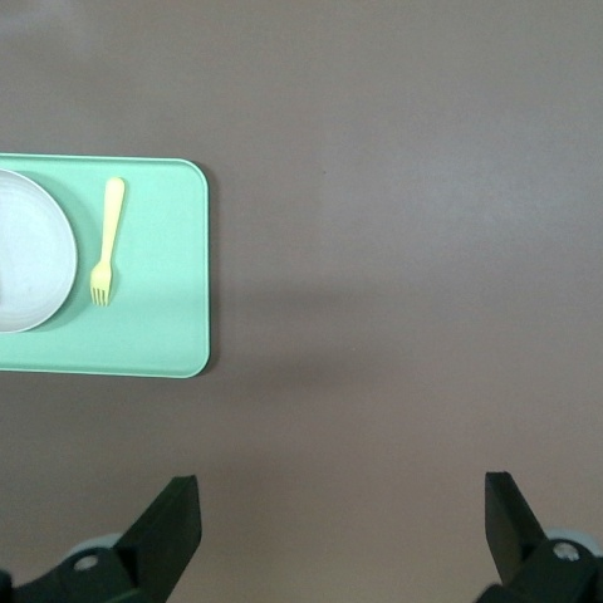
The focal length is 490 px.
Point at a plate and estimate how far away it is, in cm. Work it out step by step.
Position in the image: (27, 244)
Edge pixels: (23, 176), (23, 331)
Span in pixels = 331 - 176 = 155 px
True span ≈ 18.8 cm
Depth = focal length × true span / span in pixels = 490 × 18.8 / 155 = 59.4 cm
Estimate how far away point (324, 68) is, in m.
0.559
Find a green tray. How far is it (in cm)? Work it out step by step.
Position in the image: (152, 329)
Edge pixels: (89, 157), (89, 372)
Span in pixels = 372 - 157 = 215 px
True span ≈ 26.5 cm
Depth = focal length × true span / span in pixels = 490 × 26.5 / 215 = 60.4 cm
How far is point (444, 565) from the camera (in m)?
0.636
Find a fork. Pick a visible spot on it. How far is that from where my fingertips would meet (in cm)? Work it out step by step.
Where the fingertips would meet: pixel (343, 480), depth ≈ 16.4 cm
Fork: pixel (113, 194), depth ≈ 57.8 cm
Ahead = object depth - fingertip depth = 57.8 - 16.4 = 41.4 cm
Right of the fingertips ≈ -30.2 cm
Down from the fingertips ≈ -19.1 cm
Distance = √(ahead² + right² + down²) = √(41.4² + (-30.2)² + (-19.1)²) = 54.7 cm
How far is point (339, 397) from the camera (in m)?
0.610
